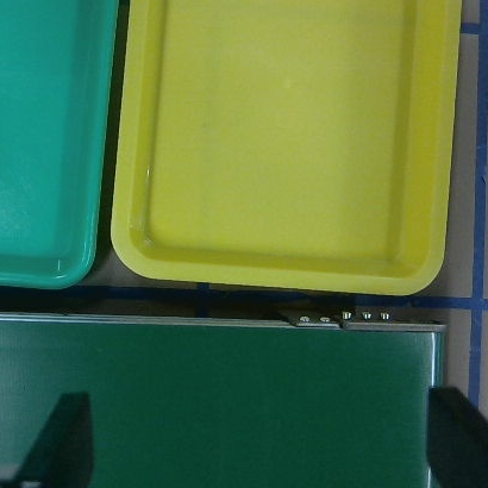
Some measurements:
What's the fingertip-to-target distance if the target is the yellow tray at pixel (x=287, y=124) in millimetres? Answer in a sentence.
Right now, the yellow tray is 326 mm from the gripper tips.

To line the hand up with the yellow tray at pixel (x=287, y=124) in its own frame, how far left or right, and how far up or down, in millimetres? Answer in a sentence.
To line the gripper up with the yellow tray at pixel (x=287, y=124) in its own frame, it should move 48 mm right and 89 mm up.

